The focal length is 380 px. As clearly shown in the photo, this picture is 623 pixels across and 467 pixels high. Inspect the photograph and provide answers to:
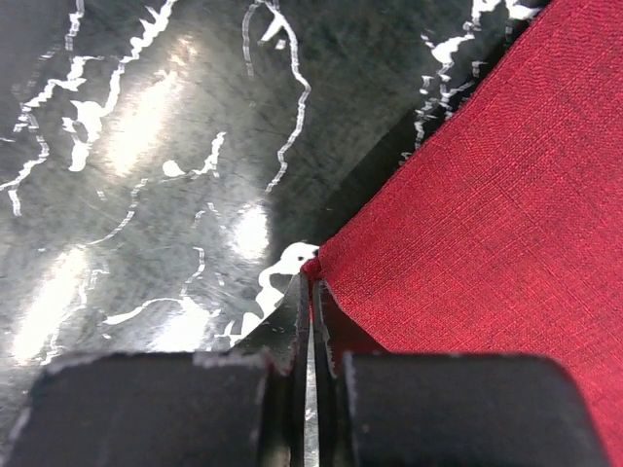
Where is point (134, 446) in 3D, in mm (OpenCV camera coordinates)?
(-14, 16, 29)

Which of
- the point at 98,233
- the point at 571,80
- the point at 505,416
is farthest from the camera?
the point at 98,233

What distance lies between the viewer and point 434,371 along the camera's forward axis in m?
0.03

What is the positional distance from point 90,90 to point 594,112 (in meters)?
0.16

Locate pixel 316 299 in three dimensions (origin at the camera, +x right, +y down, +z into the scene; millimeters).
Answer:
(0, 19, 118)

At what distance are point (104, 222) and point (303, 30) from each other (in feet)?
0.33

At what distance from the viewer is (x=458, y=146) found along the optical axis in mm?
123

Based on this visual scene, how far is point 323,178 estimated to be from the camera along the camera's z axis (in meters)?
0.13

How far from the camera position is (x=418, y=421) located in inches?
1.19

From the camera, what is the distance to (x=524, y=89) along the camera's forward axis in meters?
0.11

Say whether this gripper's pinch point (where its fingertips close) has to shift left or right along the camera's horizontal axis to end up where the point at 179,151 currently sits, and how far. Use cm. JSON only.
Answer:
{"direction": "left", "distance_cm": 4.5}

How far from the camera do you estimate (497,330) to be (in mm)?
153

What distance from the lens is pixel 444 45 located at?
114mm

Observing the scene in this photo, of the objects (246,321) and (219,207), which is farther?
(246,321)

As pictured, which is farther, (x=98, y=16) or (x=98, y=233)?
(x=98, y=233)

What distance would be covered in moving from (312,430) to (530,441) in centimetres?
6.5

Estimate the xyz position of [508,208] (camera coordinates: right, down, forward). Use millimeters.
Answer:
(67, -10, 131)

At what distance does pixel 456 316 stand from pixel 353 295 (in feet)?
0.14

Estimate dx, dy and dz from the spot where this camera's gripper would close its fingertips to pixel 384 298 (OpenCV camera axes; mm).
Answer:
(29, 5, 1)

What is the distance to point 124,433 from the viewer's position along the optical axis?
0.098ft

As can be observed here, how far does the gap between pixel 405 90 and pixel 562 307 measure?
0.339ft

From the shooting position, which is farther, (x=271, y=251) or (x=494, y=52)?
(x=271, y=251)

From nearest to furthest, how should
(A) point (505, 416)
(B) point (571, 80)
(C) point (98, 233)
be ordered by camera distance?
(A) point (505, 416)
(B) point (571, 80)
(C) point (98, 233)

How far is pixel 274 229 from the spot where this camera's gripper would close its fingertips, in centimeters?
2.7

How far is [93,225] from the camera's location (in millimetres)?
144

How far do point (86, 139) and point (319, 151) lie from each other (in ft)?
0.26

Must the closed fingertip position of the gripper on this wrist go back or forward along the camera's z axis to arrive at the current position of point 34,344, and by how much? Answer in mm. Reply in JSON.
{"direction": "forward", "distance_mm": 22}
